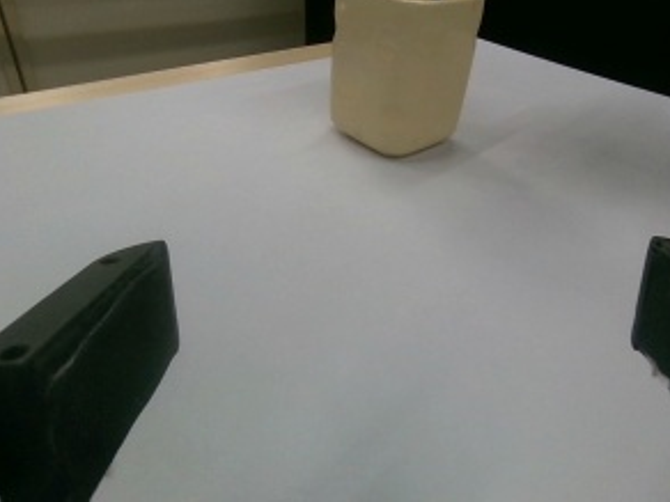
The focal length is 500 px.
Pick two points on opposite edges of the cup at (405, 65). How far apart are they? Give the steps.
Actual size: about 9.9 cm
Edge pixels: (331, 60), (468, 70)
Apparent size = sqrt((468 - 331)^2 + (70 - 60)^2) = 137 px
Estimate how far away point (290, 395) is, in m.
0.19
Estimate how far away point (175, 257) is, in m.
0.26
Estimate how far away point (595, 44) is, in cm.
87.8
